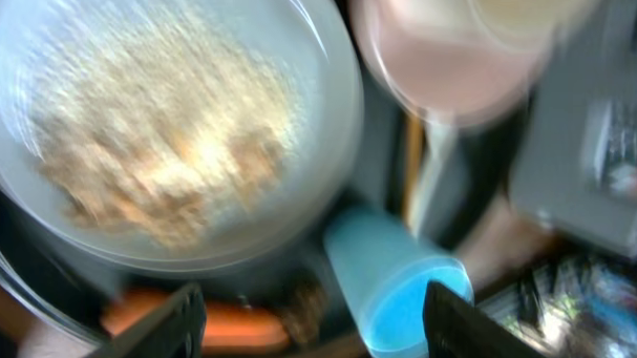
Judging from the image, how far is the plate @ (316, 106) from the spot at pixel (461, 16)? Roughly 11.1 cm.
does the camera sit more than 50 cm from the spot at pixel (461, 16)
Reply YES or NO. NO.
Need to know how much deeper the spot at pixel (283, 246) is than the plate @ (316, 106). Roughly 4.3 cm.
